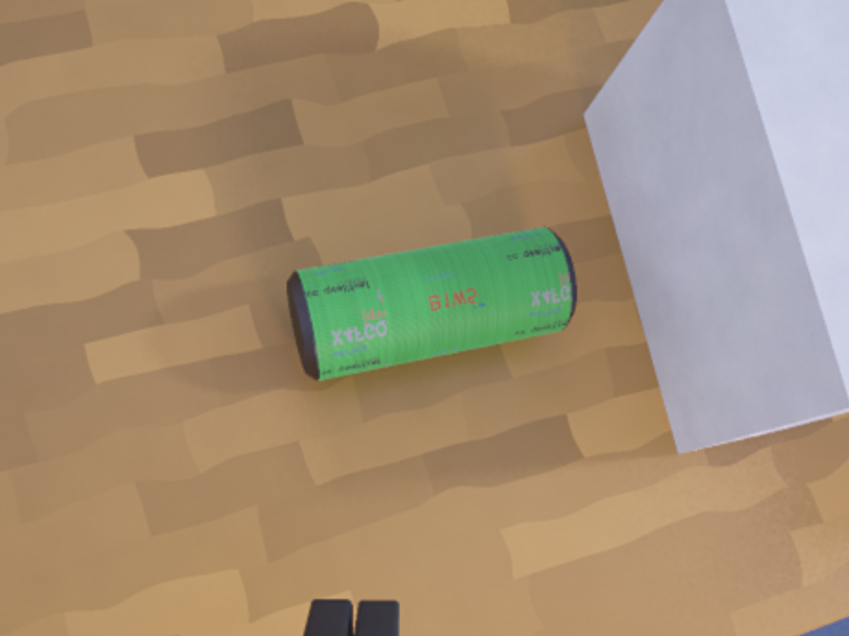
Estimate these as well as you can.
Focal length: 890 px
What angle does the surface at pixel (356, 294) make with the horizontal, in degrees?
7
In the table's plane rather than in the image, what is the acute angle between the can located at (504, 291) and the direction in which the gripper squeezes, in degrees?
15
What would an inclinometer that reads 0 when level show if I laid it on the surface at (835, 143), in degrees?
0
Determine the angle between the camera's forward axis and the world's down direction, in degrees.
18
